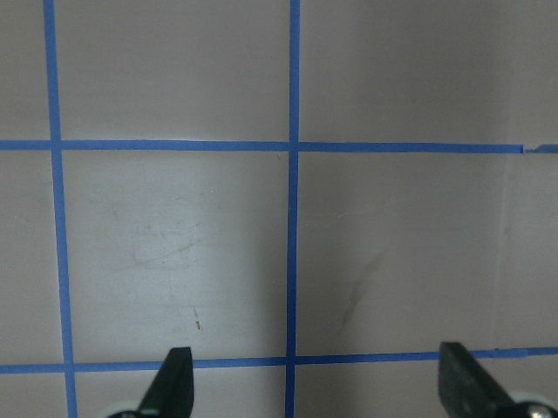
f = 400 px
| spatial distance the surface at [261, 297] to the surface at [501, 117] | 33.0 centimetres |
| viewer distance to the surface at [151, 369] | 44.7 centimetres |
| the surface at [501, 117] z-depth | 44.2 centimetres |
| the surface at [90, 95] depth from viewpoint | 40.5 centimetres |
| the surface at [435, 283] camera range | 46.0 centimetres |
